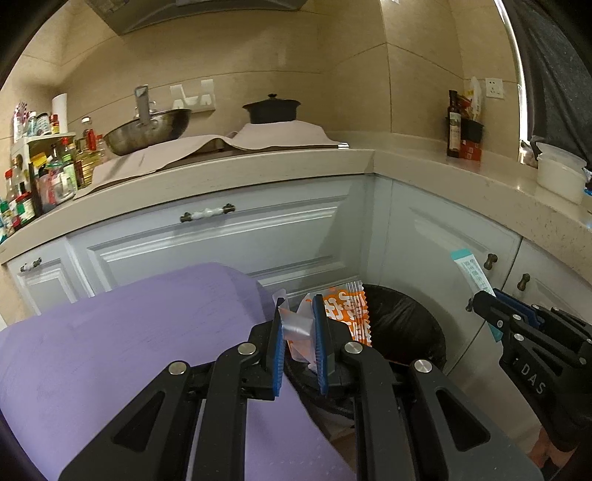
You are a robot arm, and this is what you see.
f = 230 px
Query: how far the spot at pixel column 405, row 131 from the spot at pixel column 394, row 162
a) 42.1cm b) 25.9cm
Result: b) 25.9cm
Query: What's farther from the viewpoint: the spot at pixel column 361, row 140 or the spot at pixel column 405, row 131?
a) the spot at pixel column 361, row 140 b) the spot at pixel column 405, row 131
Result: a) the spot at pixel column 361, row 140
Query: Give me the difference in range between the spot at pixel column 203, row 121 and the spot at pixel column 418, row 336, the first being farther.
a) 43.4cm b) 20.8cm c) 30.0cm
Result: a) 43.4cm
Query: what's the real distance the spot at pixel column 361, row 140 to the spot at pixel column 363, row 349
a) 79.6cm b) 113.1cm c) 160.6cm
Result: a) 79.6cm
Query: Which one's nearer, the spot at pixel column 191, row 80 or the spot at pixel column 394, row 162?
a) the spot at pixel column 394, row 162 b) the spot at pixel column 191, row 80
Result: a) the spot at pixel column 394, row 162
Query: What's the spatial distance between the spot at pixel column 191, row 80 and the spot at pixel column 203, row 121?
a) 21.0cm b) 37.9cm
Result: a) 21.0cm
